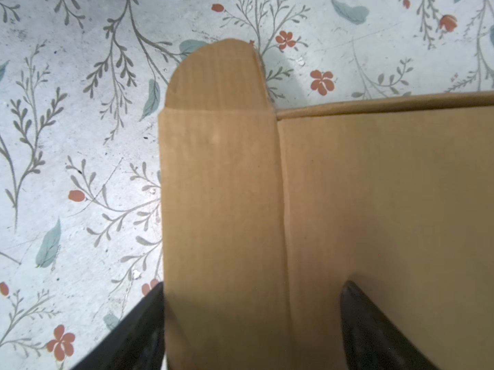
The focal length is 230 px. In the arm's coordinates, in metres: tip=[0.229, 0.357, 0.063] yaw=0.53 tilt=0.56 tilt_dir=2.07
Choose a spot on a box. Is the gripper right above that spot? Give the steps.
Box: pixel (319, 189)
Going straight down, the gripper lands at: (259, 295)
Gap right in the image ≈ 0.026 m
Gap up in the image ≈ 0.040 m
Image right, in the arm's axes = (cos(yaw), sin(yaw)) = (cos(0.53), sin(0.53)) = (0.863, 0.506)
Image up, in the arm's axes = (-sin(yaw), cos(yaw)) = (-0.506, 0.863)
Move = gap right × image right + gap up × image up = 0.026 × (0.863, 0.506) + 0.040 × (-0.506, 0.863) = (0.002, 0.048) m
Goal = tip + move = (0.229, 0.357) + (0.002, 0.048) = (0.231, 0.405) m
Distance to move = √(0.002² + 0.048²) = 0.048 m
Lined up (within 0.02 m)? 0.048 ≥ 0.02, so no
